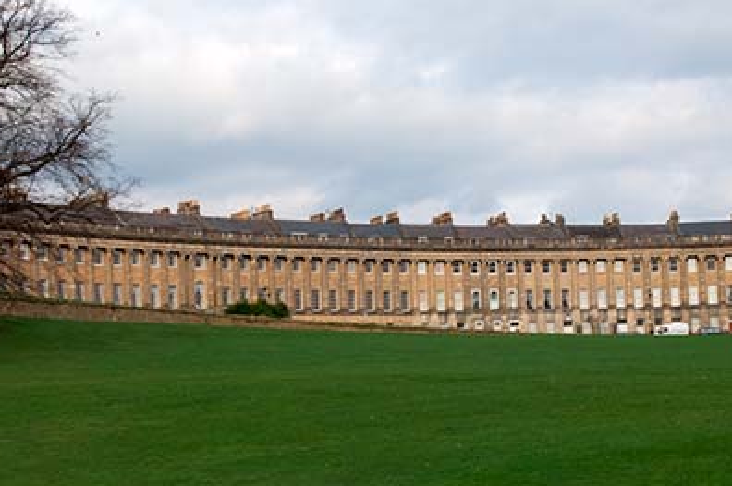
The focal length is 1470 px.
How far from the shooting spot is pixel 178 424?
28584 millimetres

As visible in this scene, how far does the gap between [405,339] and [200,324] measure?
535 inches

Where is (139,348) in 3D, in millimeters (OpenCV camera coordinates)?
(-8249, 3860, 54351)

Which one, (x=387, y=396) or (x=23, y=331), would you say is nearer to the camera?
(x=387, y=396)

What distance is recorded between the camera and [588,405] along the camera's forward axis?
29401 millimetres

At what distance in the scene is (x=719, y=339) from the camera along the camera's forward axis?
68122mm

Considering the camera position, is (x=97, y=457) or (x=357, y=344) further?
(x=357, y=344)

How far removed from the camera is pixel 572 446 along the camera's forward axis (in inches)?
947

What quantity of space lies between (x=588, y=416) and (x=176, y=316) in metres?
50.7

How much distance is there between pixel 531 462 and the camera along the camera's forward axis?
2266cm

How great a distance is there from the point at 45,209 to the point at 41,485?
96.6ft

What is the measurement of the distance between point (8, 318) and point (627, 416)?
133 ft

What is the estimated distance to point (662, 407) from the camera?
28581 mm

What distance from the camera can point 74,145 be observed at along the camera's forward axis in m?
50.0

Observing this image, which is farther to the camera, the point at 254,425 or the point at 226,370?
the point at 226,370

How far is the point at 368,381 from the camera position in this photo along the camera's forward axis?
35.6 meters

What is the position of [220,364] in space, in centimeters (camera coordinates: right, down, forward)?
(-450, 381, 4615)

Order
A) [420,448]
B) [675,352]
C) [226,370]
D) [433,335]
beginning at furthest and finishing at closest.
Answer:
[433,335] > [675,352] > [226,370] > [420,448]

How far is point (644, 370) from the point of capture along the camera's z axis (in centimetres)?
3820

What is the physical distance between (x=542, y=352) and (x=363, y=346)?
7917 millimetres

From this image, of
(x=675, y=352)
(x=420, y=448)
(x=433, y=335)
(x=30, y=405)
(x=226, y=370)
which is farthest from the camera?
(x=433, y=335)

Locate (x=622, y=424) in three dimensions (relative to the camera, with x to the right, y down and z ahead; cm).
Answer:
(468, 332, 2654)

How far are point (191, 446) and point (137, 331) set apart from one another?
1504 inches
